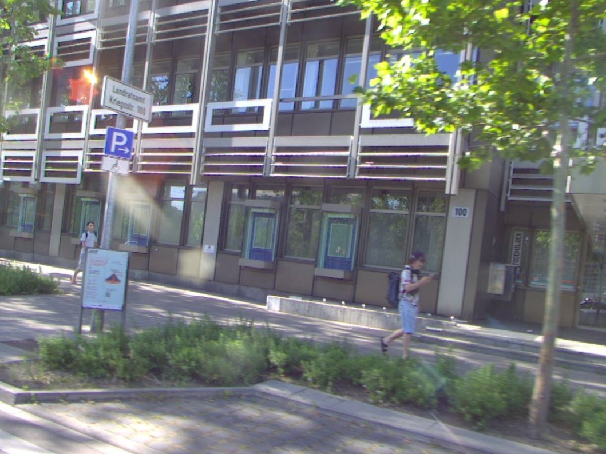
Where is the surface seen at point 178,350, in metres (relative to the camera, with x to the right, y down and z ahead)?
(-1.55, 1.48, 6.86)

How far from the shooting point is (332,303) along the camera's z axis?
49.1 feet

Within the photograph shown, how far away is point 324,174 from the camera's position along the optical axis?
584 inches

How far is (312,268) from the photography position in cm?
1576

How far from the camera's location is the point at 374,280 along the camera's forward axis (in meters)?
14.9

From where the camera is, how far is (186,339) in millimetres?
7323

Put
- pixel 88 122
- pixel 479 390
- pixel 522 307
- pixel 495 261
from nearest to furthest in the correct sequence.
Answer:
pixel 479 390 → pixel 495 261 → pixel 522 307 → pixel 88 122

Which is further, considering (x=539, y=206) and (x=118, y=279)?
(x=539, y=206)

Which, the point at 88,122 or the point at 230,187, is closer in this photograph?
the point at 230,187

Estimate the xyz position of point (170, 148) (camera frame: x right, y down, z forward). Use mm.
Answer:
(-4087, -2327, 17382)

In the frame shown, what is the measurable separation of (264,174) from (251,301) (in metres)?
3.65

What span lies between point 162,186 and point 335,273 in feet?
23.9

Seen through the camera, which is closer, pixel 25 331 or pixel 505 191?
pixel 25 331

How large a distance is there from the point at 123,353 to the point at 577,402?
17.3 ft

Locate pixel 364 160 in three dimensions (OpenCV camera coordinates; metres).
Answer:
(1.61, -1.68, 15.42)

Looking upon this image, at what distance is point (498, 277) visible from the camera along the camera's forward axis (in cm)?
1477

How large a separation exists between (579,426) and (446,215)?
28.0ft

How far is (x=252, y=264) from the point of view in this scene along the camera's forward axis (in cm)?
1622

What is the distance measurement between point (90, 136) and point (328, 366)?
1539cm

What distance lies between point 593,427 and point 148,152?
15645mm

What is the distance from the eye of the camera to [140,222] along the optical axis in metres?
18.7

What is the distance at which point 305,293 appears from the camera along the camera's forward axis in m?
15.8

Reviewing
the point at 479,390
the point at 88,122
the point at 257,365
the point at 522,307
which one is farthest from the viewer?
the point at 88,122
